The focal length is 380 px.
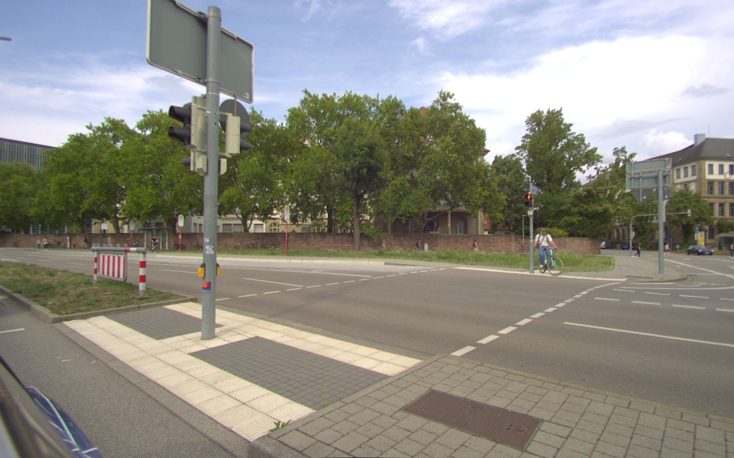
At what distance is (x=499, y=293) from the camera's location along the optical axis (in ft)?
30.7

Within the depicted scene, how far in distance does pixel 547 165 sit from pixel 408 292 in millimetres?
57295

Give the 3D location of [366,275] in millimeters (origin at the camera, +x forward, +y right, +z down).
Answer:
(13932, 197, 1700)

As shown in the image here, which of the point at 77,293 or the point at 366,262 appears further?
the point at 366,262

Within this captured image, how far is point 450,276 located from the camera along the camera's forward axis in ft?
44.4

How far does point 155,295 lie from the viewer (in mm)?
8745

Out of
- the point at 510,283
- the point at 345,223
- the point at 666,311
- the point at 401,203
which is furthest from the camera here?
the point at 401,203

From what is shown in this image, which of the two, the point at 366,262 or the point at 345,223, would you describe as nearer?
the point at 366,262

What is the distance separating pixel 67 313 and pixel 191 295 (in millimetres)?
2825

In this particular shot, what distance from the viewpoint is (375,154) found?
26.5 metres

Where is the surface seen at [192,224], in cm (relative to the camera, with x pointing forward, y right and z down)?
(6694, -2956, -46)

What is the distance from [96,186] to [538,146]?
2398 inches

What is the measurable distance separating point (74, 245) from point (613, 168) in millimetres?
81873

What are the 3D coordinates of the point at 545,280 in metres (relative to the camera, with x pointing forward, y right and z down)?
(12.42, 5.99, 1.68)

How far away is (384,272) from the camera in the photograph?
14.9 meters

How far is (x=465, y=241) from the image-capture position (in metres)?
46.2

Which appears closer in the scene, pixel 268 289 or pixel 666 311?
pixel 666 311

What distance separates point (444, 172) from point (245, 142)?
37804 millimetres

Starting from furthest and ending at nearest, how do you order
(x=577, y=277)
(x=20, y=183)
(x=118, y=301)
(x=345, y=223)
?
1. (x=20, y=183)
2. (x=345, y=223)
3. (x=577, y=277)
4. (x=118, y=301)

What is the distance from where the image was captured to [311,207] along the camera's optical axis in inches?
1807

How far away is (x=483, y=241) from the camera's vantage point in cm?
4621

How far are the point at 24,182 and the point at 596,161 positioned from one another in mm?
98396

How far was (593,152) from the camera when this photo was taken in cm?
5584
